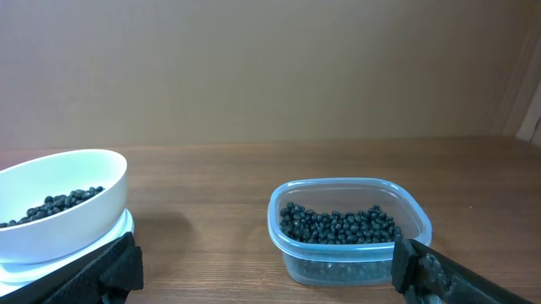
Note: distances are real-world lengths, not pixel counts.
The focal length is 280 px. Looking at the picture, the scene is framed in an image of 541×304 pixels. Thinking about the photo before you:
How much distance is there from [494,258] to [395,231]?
0.120 metres

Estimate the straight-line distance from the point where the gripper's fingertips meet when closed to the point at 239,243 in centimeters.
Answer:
27.1

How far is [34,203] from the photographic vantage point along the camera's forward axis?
357mm

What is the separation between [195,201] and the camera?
1.429ft

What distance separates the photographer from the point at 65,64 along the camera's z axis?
0.562 m

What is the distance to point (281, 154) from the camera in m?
0.574

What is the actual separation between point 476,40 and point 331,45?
0.276 metres

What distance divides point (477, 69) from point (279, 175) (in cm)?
45.2

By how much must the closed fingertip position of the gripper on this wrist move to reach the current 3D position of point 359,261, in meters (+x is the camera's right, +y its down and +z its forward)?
(0.081, 0.062, 0.145)

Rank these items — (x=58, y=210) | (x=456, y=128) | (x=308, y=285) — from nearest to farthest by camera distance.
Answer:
(x=308, y=285), (x=58, y=210), (x=456, y=128)

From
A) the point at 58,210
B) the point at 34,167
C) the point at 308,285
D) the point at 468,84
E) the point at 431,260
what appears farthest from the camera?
the point at 468,84

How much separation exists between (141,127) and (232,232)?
38.3cm

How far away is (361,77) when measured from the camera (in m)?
0.558

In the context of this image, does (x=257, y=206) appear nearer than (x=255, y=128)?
Yes

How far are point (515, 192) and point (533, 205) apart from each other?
0.034 m

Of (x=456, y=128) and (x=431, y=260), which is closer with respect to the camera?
(x=431, y=260)

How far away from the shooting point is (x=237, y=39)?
0.531m

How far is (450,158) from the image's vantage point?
0.525 meters

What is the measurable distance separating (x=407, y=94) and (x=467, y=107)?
13.5 centimetres

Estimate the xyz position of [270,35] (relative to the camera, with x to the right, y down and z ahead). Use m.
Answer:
(0.006, -0.224, 0.526)

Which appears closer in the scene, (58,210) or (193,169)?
(58,210)

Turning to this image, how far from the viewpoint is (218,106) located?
594 millimetres

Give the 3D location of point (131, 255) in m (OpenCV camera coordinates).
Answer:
(-0.047, 0.036, 0.093)

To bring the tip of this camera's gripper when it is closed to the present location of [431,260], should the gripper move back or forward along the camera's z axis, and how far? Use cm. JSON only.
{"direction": "back", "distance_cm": 1.8}

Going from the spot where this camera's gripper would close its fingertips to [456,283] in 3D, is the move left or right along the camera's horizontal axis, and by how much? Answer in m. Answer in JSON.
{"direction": "right", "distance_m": 0.047}

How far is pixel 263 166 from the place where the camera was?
528 millimetres

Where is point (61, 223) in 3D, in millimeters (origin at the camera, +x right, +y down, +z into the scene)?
(-197, 69, 259)
